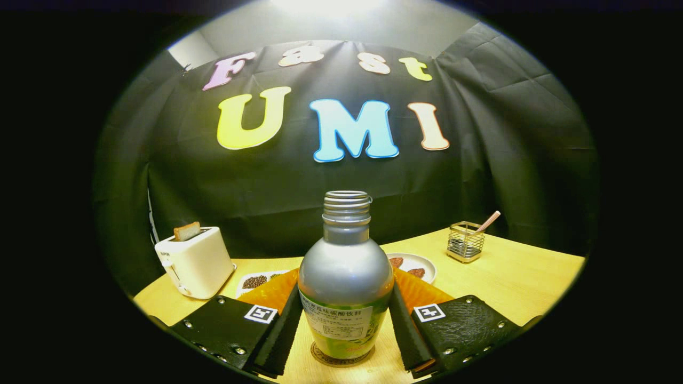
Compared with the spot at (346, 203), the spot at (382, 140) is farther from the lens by 54.3 cm.
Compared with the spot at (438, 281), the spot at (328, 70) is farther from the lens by 30.1 cm.
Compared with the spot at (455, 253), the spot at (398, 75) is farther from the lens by 30.1 cm.
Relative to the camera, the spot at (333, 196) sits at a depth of 9.9 cm.
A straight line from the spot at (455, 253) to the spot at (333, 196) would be 44.0 cm long.
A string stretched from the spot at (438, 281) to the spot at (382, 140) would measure 57.8 cm.
